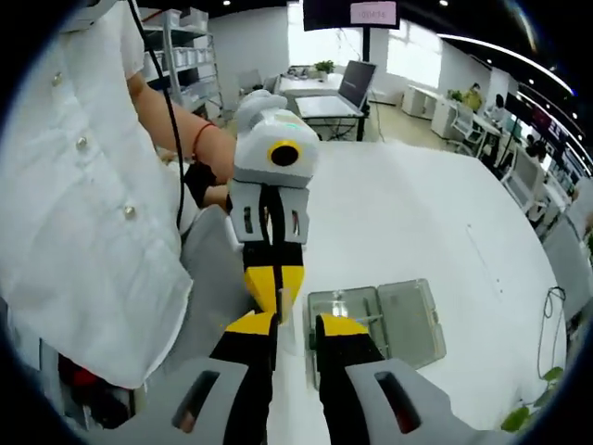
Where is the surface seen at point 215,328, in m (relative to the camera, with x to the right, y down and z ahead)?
(-0.123, 0.153, 0.248)

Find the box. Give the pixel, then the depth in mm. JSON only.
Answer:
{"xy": [407, 319], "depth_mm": 276}

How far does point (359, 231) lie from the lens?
44.0 centimetres

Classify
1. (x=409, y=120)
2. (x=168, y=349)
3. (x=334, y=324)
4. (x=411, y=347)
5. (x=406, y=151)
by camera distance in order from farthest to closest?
(x=409, y=120) → (x=406, y=151) → (x=411, y=347) → (x=168, y=349) → (x=334, y=324)

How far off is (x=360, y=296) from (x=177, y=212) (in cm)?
33.2

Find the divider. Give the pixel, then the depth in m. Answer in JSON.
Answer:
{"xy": [286, 307], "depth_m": 0.145}

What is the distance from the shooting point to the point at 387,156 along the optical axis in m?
0.673

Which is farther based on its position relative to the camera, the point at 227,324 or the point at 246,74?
the point at 246,74

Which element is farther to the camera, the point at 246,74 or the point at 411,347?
the point at 246,74

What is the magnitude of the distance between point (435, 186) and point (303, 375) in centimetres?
67.3

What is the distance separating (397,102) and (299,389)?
213.96 inches

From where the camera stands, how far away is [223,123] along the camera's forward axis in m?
3.116

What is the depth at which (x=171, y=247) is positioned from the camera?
0.191 m

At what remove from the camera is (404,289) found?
0.312 meters

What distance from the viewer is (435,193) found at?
0.527 m

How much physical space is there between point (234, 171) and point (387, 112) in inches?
177.24

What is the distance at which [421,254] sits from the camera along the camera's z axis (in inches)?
15.25

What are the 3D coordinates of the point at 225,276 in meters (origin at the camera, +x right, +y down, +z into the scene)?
(-0.120, 0.083, 0.305)

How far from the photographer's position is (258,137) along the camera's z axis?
13.8 cm
